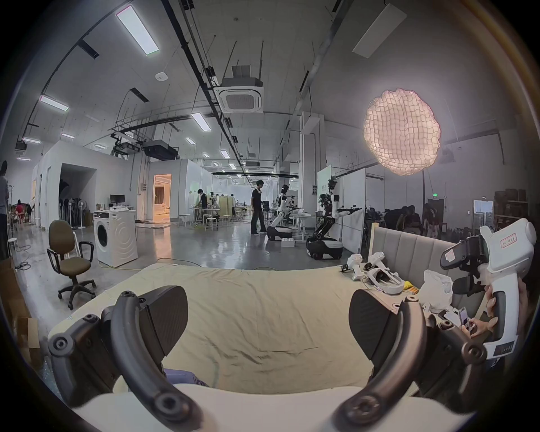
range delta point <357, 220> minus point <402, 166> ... 1.8 m.
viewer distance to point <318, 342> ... 0.5 m.
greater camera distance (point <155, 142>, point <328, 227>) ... Point <155, 142>.
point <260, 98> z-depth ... 2.8 m.
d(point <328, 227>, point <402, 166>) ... 1.9 m.
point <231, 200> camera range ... 7.2 m.
